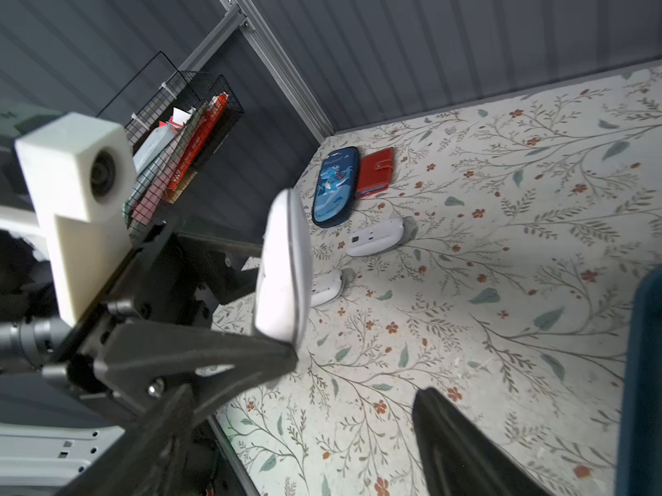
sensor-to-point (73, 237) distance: 4.2 inches
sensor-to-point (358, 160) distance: 25.7 inches
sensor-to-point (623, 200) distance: 13.3 inches
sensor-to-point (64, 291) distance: 4.4 inches
